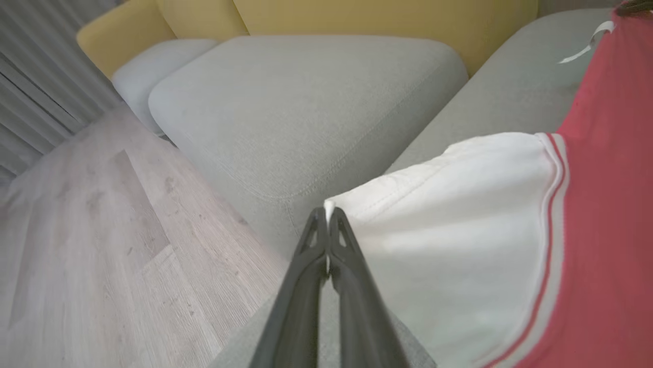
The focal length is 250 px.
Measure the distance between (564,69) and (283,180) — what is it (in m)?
0.43

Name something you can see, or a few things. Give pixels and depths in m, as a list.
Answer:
- pale wooden floor (101, 229): 1.126 m
- yellow backrest (382, 15): 0.641 m

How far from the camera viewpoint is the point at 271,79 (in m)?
0.61

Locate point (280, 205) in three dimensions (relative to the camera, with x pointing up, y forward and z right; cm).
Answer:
(-1.8, 39.7, -7.2)

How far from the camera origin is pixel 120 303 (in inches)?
31.99

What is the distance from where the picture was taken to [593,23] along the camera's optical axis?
37.9 cm

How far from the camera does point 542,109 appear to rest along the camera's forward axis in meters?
0.28

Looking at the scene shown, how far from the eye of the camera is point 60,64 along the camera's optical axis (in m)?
2.13

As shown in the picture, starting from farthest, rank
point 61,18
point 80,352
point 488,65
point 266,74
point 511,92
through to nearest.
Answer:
point 61,18
point 80,352
point 266,74
point 488,65
point 511,92

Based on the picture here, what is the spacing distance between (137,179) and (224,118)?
1.07 meters

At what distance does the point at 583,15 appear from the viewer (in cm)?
41.4

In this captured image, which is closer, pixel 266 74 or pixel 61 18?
pixel 266 74

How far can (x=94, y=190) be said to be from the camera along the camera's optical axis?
1.42 m

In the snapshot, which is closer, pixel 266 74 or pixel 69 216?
pixel 266 74

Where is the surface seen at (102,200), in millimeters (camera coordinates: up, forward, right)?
(-30, 1299, -1205)

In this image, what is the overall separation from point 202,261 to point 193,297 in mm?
117

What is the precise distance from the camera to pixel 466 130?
31.6cm

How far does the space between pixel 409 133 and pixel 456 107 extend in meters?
0.10
